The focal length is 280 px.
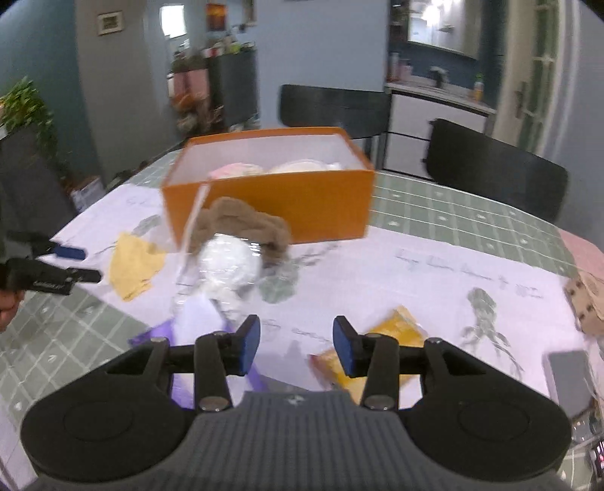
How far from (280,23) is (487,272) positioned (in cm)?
195.1

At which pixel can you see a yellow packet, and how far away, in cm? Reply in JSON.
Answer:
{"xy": [404, 327], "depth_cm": 27.4}

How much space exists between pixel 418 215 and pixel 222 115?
9.429 feet

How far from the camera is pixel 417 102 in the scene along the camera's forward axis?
61.42 inches

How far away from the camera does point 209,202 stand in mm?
360

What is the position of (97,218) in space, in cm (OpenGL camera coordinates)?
(-43.9, 8.0, -50.1)

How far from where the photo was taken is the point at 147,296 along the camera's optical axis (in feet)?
1.139

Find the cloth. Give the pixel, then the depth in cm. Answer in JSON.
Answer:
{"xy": [134, 264], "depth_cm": 39.0}

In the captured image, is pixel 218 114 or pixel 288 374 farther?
pixel 218 114

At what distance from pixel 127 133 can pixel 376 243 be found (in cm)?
251.7

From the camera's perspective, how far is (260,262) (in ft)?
1.079

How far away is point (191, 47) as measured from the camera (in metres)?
2.275

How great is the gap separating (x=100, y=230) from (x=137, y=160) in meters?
2.235

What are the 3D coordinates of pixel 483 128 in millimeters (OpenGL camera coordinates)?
(1242, 847, -1459)

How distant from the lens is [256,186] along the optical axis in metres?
0.356

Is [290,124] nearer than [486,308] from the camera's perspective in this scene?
No

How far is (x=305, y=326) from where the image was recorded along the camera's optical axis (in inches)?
12.53

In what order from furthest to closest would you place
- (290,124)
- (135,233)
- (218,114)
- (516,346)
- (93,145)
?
1. (218,114)
2. (93,145)
3. (290,124)
4. (135,233)
5. (516,346)

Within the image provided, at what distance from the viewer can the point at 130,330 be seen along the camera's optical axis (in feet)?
1.002
